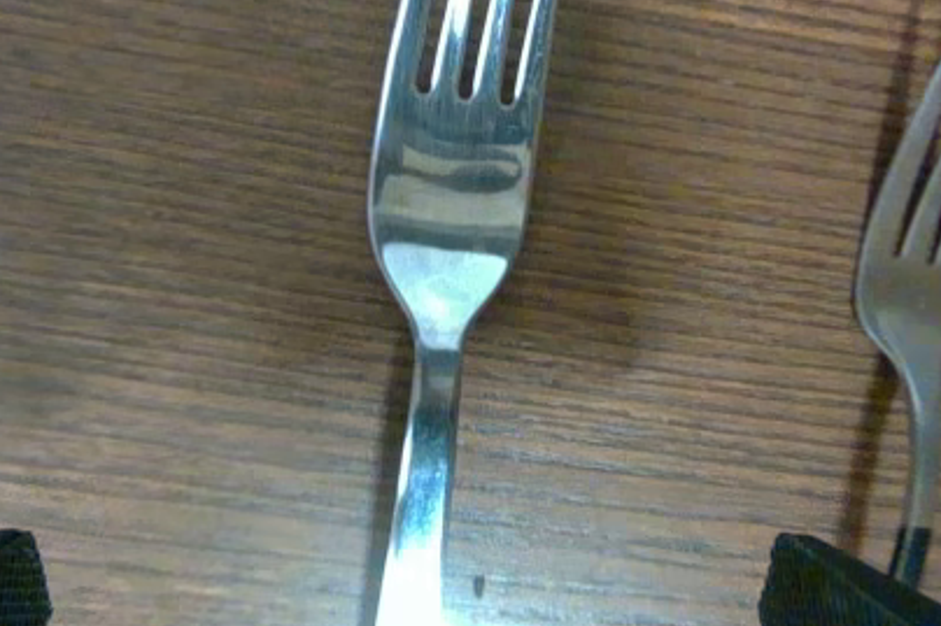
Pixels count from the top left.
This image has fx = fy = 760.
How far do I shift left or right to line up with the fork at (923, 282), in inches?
Right by 3.6 inches
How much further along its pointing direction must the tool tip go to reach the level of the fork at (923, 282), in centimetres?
4.9 centimetres
